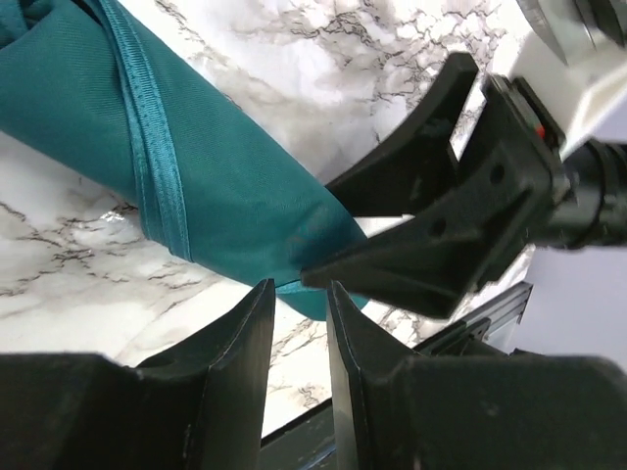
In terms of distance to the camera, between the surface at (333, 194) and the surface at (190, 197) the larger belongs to the surface at (333, 194).
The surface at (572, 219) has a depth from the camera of eighteen centimetres.
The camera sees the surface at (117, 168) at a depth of fourteen centimetres.
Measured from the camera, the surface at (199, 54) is seventeen centimetres away.
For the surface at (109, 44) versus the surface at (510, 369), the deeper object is the surface at (109, 44).
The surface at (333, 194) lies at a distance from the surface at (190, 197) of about ten centimetres.
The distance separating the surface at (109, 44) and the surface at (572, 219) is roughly twenty centimetres.
